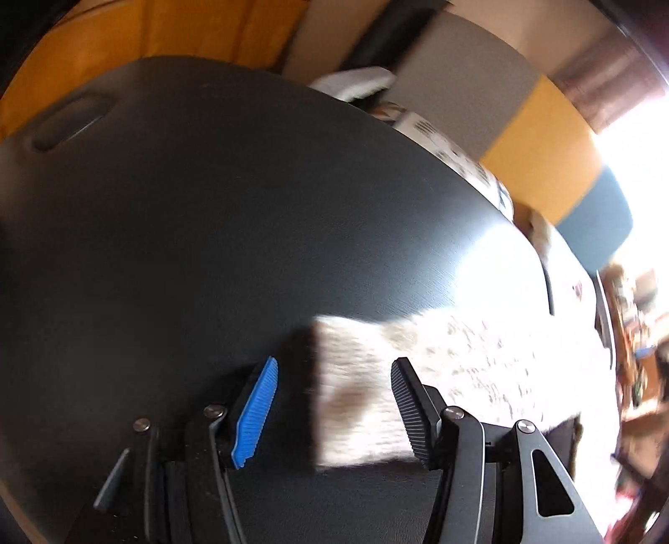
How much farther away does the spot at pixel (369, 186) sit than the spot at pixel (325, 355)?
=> That's about 8.3 centimeters.
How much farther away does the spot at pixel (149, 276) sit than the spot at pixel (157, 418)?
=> That's about 2.7 centimeters.
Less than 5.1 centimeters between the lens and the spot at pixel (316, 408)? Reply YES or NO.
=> NO.
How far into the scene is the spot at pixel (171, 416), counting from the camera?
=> 9.6 centimeters, roughly.
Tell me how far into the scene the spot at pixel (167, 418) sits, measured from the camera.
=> About 9.5 centimeters from the camera.
